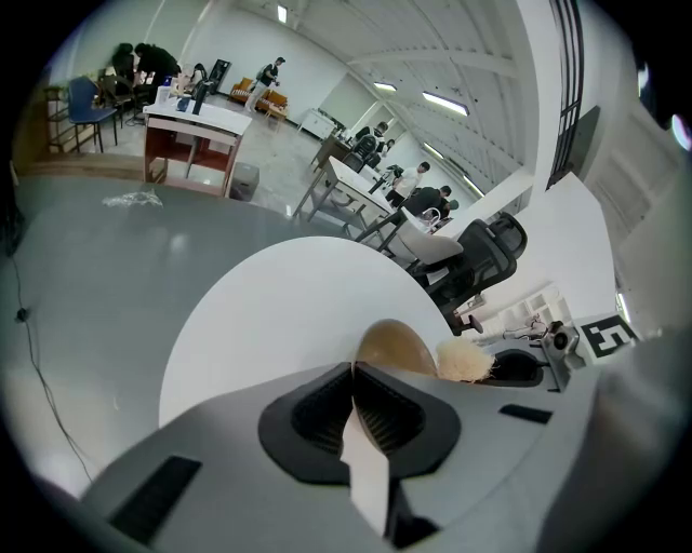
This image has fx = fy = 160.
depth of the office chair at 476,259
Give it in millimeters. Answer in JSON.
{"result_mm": 843}
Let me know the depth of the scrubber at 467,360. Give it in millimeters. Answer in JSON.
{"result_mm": 109}
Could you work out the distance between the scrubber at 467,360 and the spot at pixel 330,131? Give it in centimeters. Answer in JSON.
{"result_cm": 692.0}
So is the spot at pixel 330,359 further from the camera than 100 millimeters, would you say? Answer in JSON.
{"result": true}
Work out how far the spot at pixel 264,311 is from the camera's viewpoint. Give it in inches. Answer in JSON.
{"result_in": 5.4}
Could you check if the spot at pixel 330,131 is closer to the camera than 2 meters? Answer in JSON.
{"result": false}
